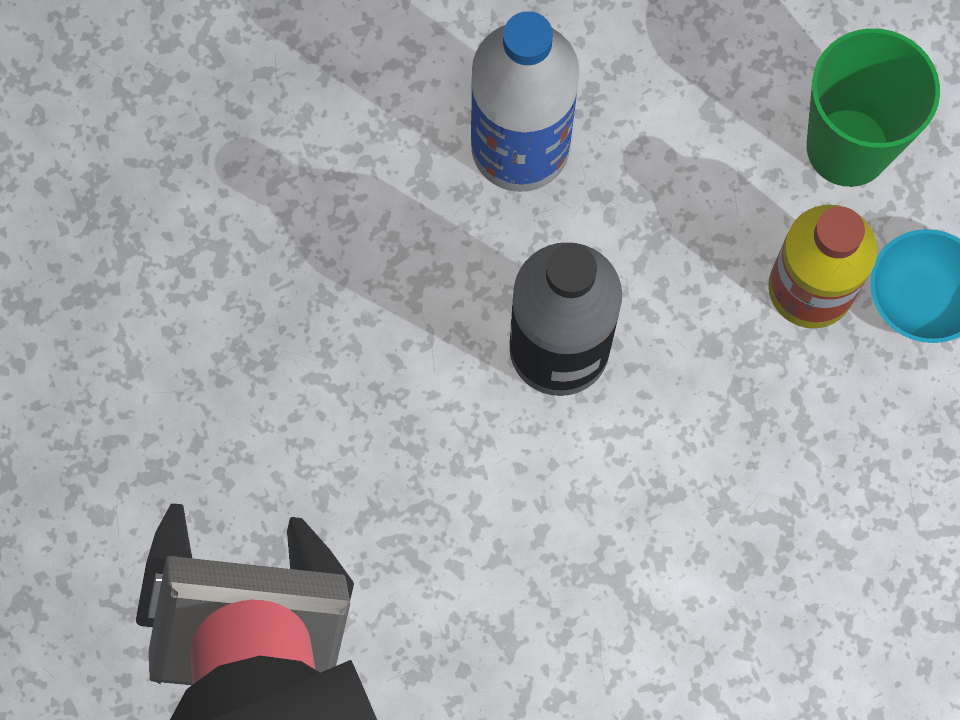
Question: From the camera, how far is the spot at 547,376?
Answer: ~1.44 meters

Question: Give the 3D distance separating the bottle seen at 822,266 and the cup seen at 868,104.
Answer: ~0.17 meters

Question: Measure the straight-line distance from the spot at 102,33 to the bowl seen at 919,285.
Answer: ~0.59 meters

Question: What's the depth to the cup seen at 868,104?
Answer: ~1.52 meters

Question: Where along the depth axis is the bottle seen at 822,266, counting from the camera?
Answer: ~1.41 meters

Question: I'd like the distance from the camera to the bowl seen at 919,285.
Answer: ~1.50 meters

